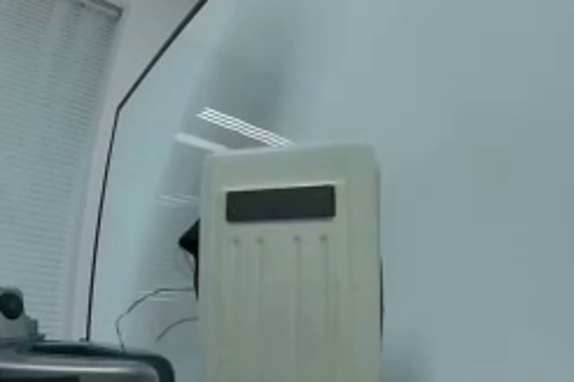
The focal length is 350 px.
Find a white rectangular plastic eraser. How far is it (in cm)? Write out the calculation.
Pixel: (292, 278)
Endpoints: (201, 337), (379, 334)
Size in pixels = √((379 - 201)² + (337 - 334)²) = 178 px
Real size ≈ 4.8 cm
Distance = focal length · real size / size in pixels = 350 · 4.8 / 178 = 9.4 cm
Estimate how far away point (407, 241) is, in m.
0.19
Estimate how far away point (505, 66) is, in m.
0.16
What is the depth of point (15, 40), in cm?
104.0
